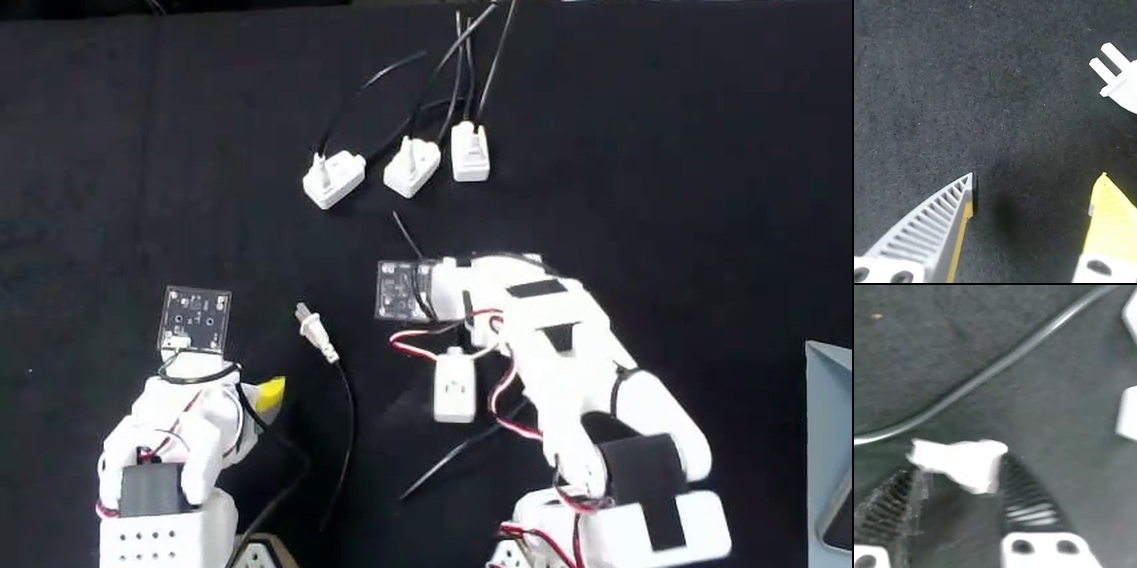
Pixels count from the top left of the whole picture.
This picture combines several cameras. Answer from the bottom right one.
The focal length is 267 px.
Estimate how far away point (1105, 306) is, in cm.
12.7
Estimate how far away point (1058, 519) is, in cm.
8.6
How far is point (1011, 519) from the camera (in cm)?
8.6
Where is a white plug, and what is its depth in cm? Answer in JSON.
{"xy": [957, 456], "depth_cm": 11.1}
